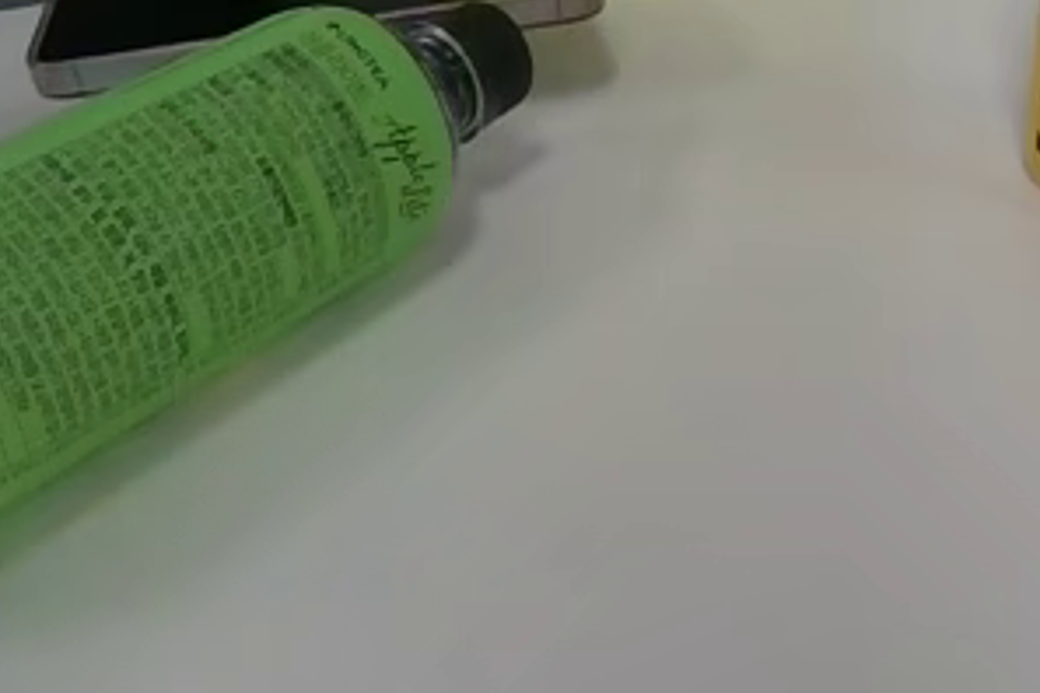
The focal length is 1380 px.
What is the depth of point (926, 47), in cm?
41.5
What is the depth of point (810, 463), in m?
0.27
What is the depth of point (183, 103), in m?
0.28
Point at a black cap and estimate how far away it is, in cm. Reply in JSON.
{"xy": [502, 64], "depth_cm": 34.6}
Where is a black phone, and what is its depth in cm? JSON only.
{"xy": [89, 33], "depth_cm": 38.8}
